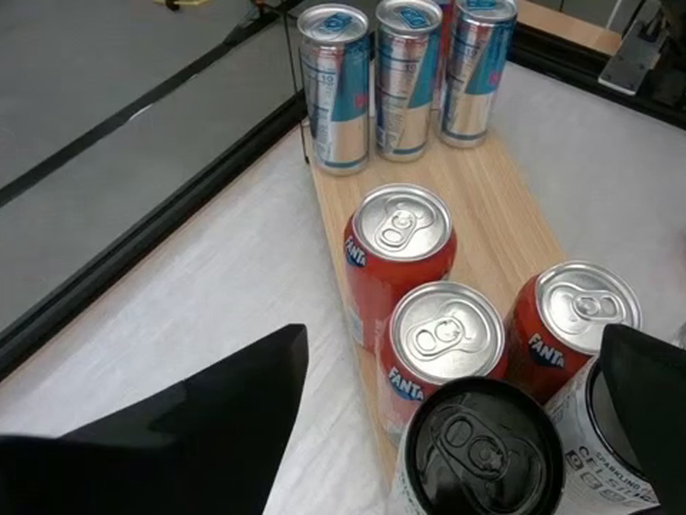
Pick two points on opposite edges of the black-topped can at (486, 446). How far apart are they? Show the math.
Actual size ≈ 5.4 cm
Opposite edges: (403, 446), (560, 446)
Size in pixels = 560 - 403 = 157 px
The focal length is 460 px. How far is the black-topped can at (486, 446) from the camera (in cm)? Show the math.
Distance = focal length * actual size / size in pixels = 460 * 5.4 / 157 = 15.8 cm
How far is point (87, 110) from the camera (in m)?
1.824
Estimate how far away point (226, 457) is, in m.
0.070
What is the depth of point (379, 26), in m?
0.348
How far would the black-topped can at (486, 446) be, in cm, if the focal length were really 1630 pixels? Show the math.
Distance = focal length * actual size / size in pixels = 1630 * 5.4 / 157 = 56.1 cm
